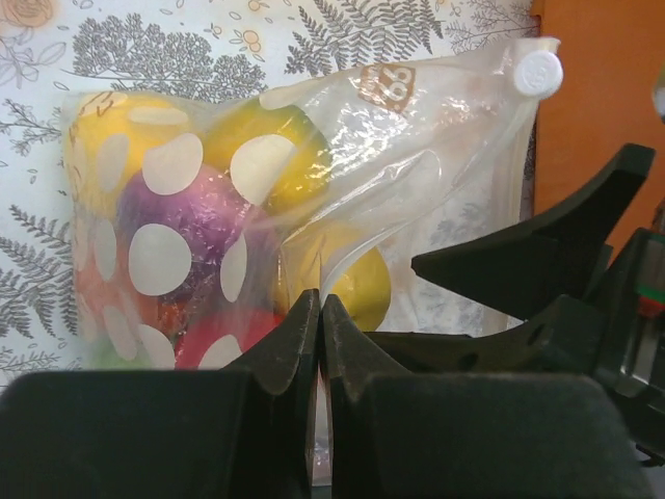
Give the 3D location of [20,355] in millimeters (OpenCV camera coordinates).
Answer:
(-199, 67, 264)

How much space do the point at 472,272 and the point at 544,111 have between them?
258 mm

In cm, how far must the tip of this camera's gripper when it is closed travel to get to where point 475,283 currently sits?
10.6

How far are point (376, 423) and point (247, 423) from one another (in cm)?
1.1

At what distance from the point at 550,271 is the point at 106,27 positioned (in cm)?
30.8

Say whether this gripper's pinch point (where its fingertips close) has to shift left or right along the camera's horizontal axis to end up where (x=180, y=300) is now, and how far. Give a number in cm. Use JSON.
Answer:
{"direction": "left", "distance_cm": 6.3}

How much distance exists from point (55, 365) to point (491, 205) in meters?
0.388

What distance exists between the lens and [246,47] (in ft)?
0.997

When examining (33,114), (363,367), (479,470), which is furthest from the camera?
(33,114)

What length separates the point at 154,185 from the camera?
180mm

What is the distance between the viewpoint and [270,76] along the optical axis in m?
0.312

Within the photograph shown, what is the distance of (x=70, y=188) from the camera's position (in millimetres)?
264

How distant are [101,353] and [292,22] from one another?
27.4cm

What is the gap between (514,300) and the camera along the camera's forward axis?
0.208 meters

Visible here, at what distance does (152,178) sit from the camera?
0.181 metres

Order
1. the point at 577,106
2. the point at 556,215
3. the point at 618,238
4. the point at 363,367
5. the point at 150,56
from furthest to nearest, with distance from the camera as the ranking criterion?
the point at 577,106 → the point at 618,238 → the point at 150,56 → the point at 556,215 → the point at 363,367

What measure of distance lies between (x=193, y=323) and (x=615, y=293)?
0.161 m

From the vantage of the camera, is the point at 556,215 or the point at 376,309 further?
the point at 376,309

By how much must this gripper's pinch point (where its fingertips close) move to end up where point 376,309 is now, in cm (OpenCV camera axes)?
(3.0, 1.3, 7.8)

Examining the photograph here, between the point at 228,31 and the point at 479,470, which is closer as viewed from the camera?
the point at 479,470

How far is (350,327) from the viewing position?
0.107 metres

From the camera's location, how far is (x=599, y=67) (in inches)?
12.80

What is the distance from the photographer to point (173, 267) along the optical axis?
0.180 m

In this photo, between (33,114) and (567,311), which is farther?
(33,114)

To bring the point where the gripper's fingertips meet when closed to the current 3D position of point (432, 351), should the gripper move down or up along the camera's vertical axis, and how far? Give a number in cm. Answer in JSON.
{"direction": "down", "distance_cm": 2.0}

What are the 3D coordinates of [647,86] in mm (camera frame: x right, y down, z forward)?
(231, -119, 288)

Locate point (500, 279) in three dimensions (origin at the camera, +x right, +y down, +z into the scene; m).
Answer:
(0.089, 0.013, 0.205)
